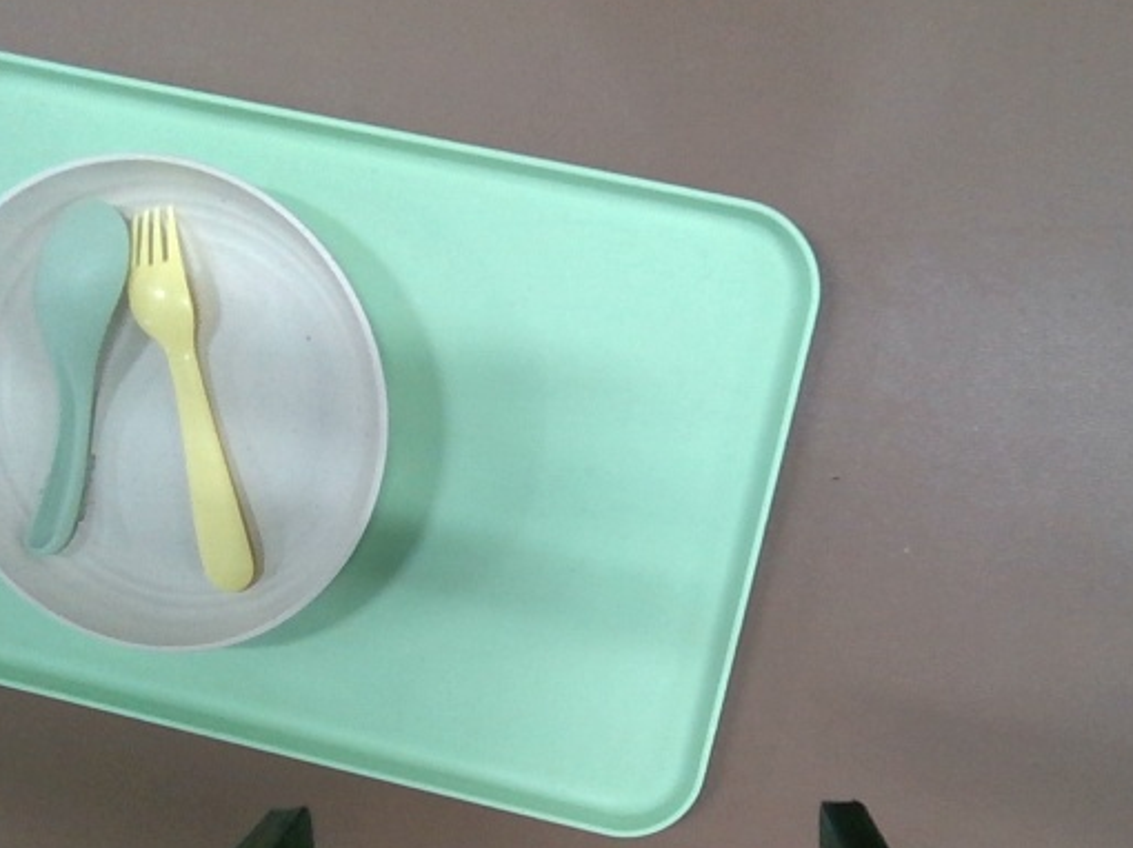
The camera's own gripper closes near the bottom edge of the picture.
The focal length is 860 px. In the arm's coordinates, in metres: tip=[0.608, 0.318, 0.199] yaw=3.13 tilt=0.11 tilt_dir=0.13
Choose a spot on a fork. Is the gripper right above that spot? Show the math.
Fork: pixel (158, 291)
Where the gripper would land: (648, 589)
Offset right in the picture ≈ -0.192 m
Offset up in the picture ≈ 0.123 m
Picture right, in the arm's axes = (cos(yaw), sin(yaw)) = (cos(3.13), sin(3.13)) = (-1.000, 0.012)
Picture up, in the arm's axes = (-sin(yaw), cos(yaw)) = (-0.012, -1.000)
Move = offset right × picture right + offset up × picture up = -0.192 × (-1.000, 0.012) + 0.123 × (-0.012, -1.000) = (0.191, -0.125) m
Target = tip + move = (0.608, 0.318) + (0.191, -0.125) = (0.799, 0.193) m
Distance to move = √(0.191² + (-0.125)²) = 0.228 m
Lined up (within 0.02 m)? 0.228 ≥ 0.02, so no
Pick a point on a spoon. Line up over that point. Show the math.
Spoon: pixel (83, 260)
Where the gripper would land: (648, 589)
Offset right in the picture ≈ -0.218 m
Offset up in the picture ≈ 0.134 m
Picture right, in the arm's axes = (cos(yaw), sin(yaw)) = (cos(3.13), sin(3.13)) = (-1.000, 0.012)
Picture up, in the arm's axes = (-sin(yaw), cos(yaw)) = (-0.012, -1.000)
Move = offset right × picture right + offset up × picture up = -0.218 × (-1.000, 0.012) + 0.134 × (-0.012, -1.000) = (0.216, -0.137) m
Target = tip + move = (0.608, 0.318) + (0.216, -0.137) = (0.824, 0.181) m
Distance to move = √(0.216² + (-0.137)²) = 0.256 m
Lined up before moving (within 0.02 m)? 0.256 ≥ 0.02, so no
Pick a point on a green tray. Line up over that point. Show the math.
Green tray: pixel (518, 647)
Where the gripper would land: (648, 589)
Offset right in the picture ≈ -0.055 m
Offset up in the picture ≈ -0.026 m
Picture right, in the arm's axes = (cos(yaw), sin(yaw)) = (cos(3.13), sin(3.13)) = (-1.000, 0.012)
Picture up, in the arm's axes = (-sin(yaw), cos(yaw)) = (-0.012, -1.000)
Move = offset right × picture right + offset up × picture up = -0.055 × (-1.000, 0.012) + (-0.026) × (-0.012, -1.000) = (0.055, 0.025) m
Target = tip + move = (0.608, 0.318) + (0.055, 0.025) = (0.663, 0.343) m
Distance to move = √(0.055² + 0.025²) = 0.060 m
Lined up before moving (within 0.02 m)? 0.060 ≥ 0.02, so no
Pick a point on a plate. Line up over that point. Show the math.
Plate: pixel (292, 360)
Where the gripper would land: (648, 589)
Offset right in the picture ≈ -0.145 m
Offset up in the picture ≈ 0.095 m
Picture right, in the arm's axes = (cos(yaw), sin(yaw)) = (cos(3.13), sin(3.13)) = (-1.000, 0.012)
Picture up, in the arm's axes = (-sin(yaw), cos(yaw)) = (-0.012, -1.000)
Move = offset right × picture right + offset up × picture up = -0.145 × (-1.000, 0.012) + 0.095 × (-0.012, -1.000) = (0.144, -0.097) m
Target = tip + move = (0.608, 0.318) + (0.144, -0.097) = (0.752, 0.221) m
Distance to move = √(0.144² + (-0.097)²) = 0.174 m
Lined up before moving (within 0.02 m)? 0.174 ≥ 0.02, so no
